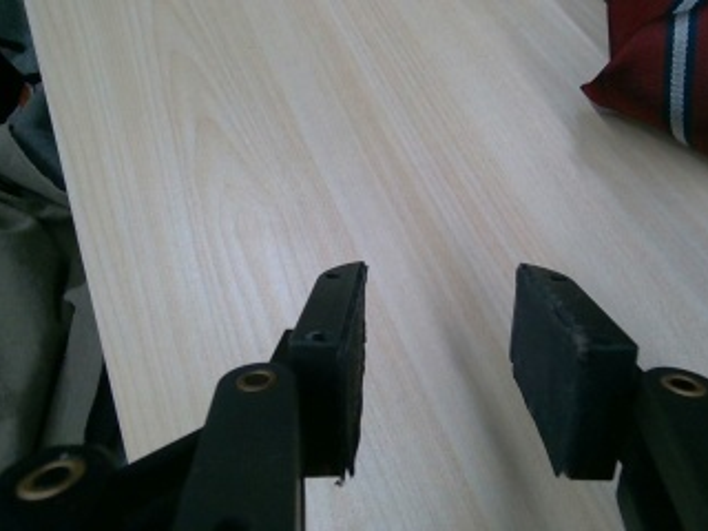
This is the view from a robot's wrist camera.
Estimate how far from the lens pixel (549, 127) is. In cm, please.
16.4 centimeters
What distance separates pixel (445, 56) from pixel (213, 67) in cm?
10.4 centimeters
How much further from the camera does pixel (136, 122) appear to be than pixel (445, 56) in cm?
3.8 centimeters
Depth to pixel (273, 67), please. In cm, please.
20.9 centimeters
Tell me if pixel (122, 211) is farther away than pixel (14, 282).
no
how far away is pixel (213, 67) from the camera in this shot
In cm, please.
21.9 centimeters
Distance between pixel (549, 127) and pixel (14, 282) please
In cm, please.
28.1 centimeters
